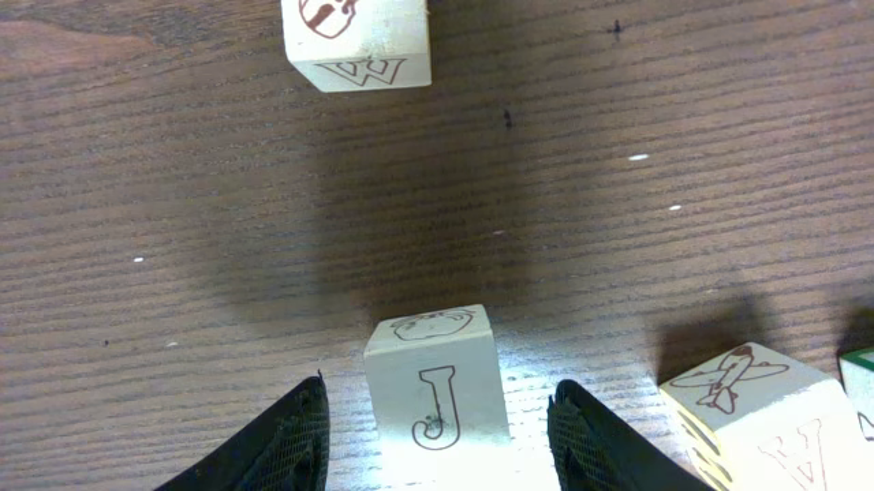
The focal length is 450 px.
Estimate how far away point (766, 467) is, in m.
0.10
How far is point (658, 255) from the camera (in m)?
0.13
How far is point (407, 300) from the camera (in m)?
0.13
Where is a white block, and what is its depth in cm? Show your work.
Location: (432, 370)
Edges: (375, 411), (501, 389)
Size in the image = √((501 − 375)² + (411 − 389)²) = 128 px
Actual size ≈ 2.9 cm
Depth = focal length × actual size ÷ size in the image = 450 × 2.9 ÷ 128 = 10.2 cm
